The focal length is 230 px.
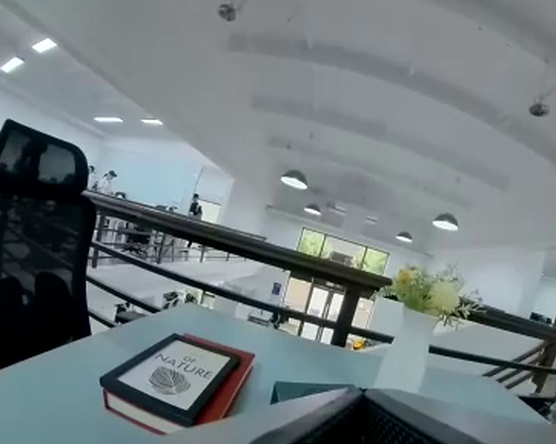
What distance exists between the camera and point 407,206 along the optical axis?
555.9 cm

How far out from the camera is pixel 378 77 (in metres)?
3.000

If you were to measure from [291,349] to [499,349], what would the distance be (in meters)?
2.802

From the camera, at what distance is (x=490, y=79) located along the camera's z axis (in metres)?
2.013

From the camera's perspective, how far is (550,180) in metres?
2.379

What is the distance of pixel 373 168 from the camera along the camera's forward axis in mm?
5197

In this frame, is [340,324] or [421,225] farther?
[421,225]

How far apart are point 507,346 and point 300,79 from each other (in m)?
5.007

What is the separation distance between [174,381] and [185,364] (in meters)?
0.054

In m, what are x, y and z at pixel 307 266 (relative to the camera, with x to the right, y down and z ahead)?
(0.106, 0.161, 0.842)

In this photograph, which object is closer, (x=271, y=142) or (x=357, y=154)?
(x=357, y=154)

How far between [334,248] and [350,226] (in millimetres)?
815

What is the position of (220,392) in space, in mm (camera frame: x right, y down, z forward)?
(-108, 257, 314)

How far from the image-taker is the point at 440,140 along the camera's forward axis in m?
3.481

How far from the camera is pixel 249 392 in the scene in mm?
377

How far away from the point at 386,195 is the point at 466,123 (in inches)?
119.27

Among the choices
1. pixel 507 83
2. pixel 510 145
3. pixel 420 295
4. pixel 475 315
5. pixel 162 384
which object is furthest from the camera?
pixel 510 145

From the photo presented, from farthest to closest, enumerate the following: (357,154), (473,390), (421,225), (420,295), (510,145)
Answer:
(421,225) > (357,154) > (510,145) > (473,390) > (420,295)

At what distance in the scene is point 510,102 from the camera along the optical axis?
203.4 cm

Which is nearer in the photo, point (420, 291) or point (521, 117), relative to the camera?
point (420, 291)

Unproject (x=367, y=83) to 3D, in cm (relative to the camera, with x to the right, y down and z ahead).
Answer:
(122.4, -220.5, 330.4)

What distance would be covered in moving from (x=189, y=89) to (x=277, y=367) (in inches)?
158.18

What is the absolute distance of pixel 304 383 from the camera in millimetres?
326
